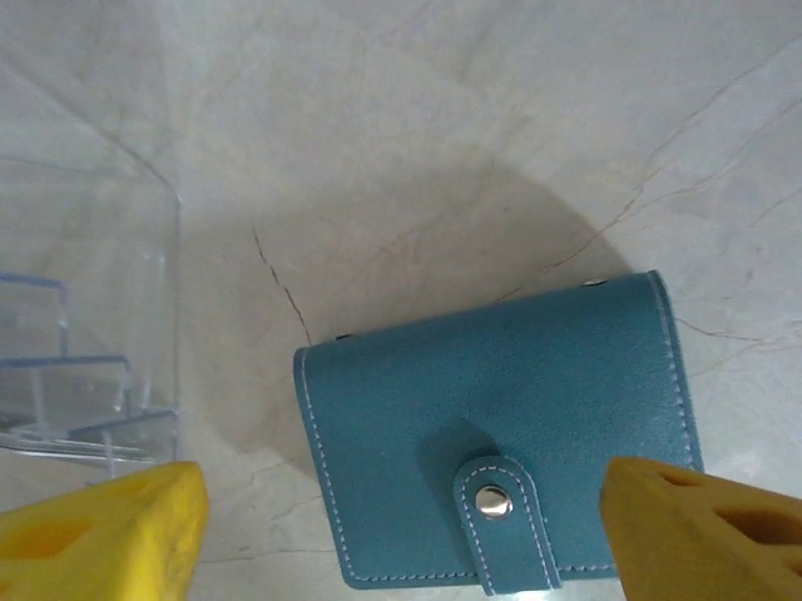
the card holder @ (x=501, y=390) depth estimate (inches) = 5.1
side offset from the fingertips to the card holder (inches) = right 1.0
